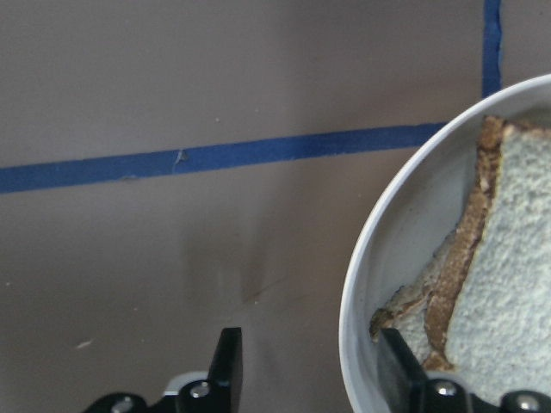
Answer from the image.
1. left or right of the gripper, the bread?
Right.
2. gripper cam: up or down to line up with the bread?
Up.
